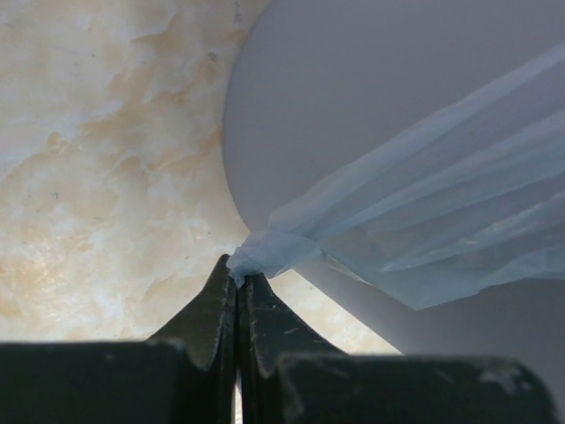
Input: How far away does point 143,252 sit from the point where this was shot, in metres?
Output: About 0.224 m
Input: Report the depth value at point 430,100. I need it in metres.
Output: About 0.138 m
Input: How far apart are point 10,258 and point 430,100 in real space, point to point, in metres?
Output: About 0.184 m
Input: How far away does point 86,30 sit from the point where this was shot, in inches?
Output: About 7.1 in
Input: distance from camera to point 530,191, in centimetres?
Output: About 12.1 cm
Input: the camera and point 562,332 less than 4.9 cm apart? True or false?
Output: False
